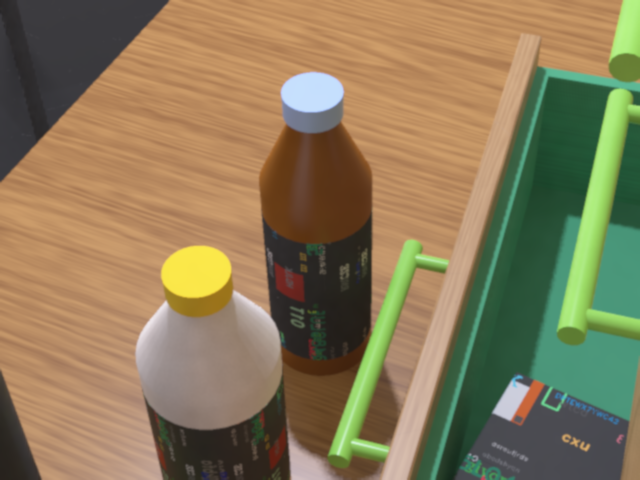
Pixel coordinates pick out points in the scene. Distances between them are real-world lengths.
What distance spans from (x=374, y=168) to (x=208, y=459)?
30.6 cm

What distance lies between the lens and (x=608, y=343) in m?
0.665

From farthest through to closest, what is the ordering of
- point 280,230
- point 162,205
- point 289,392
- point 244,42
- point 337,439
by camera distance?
1. point 244,42
2. point 162,205
3. point 289,392
4. point 280,230
5. point 337,439

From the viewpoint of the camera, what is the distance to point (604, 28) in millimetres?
895

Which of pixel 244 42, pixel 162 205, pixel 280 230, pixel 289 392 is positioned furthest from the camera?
pixel 244 42

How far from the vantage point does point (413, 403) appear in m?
0.505

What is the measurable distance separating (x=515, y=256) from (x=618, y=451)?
0.199 metres

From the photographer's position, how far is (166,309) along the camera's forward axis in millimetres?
512

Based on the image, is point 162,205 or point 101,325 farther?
point 162,205

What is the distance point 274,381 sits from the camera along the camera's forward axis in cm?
53.1

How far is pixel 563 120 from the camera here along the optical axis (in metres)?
0.712

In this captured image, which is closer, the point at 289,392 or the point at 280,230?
the point at 280,230

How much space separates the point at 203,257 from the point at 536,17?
0.496 m

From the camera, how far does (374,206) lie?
76.7 centimetres

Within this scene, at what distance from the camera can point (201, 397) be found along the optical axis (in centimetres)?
51.0

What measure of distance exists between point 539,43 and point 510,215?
4.79 inches

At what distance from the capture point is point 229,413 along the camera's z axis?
1.701 ft

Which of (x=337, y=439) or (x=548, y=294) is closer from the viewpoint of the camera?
(x=337, y=439)

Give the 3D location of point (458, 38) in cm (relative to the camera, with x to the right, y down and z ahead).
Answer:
(10.7, -15.5, 89.1)

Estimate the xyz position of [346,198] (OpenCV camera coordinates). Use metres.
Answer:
(0.013, -0.021, 0.578)

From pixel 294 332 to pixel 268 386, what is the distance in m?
0.124

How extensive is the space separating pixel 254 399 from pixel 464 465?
0.102m

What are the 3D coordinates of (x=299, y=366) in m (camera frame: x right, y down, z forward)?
(-0.012, 0.073, 0.670)
